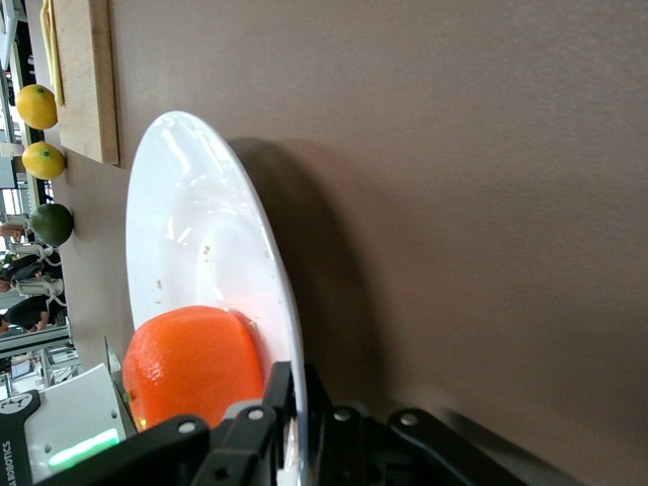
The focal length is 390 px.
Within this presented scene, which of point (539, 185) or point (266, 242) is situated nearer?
point (539, 185)

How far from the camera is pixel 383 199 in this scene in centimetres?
13.4

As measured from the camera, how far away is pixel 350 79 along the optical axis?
13.9 centimetres

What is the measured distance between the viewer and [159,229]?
261mm

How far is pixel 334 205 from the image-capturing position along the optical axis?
0.155m

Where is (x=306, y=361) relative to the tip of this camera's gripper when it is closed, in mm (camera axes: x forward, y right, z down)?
(21, 1, -4)

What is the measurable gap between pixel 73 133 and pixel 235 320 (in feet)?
1.558

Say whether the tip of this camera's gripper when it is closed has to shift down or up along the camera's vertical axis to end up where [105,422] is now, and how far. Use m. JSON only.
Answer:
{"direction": "down", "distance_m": 0.183}

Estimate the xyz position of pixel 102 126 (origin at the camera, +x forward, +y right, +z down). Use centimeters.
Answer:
(39.6, -22.8, -12.1)

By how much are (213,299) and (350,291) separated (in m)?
0.126

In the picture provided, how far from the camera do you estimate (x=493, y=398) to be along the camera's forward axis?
112mm

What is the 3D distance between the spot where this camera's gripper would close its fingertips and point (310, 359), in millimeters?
19

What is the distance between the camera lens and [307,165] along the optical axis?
0.540 feet

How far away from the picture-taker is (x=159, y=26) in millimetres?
276

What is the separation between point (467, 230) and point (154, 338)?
15.2 centimetres

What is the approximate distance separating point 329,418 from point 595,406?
6.8 cm

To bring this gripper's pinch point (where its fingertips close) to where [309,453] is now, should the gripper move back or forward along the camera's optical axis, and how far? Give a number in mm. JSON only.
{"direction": "back", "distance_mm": 41}

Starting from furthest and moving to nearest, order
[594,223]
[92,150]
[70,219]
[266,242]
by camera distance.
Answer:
1. [70,219]
2. [92,150]
3. [266,242]
4. [594,223]

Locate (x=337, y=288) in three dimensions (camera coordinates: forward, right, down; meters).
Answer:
(0.159, 0.004, 0.018)

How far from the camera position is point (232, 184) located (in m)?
0.202

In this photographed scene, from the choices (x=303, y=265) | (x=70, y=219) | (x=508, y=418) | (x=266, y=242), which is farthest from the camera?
(x=70, y=219)

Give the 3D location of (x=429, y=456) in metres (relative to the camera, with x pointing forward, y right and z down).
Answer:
(0.098, 0.026, 0.053)

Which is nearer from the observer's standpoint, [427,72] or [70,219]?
[427,72]

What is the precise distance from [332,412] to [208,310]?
0.372 ft

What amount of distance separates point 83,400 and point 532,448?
0.608 m

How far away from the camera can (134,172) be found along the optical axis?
0.238 meters

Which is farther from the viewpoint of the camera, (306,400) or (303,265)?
(303,265)
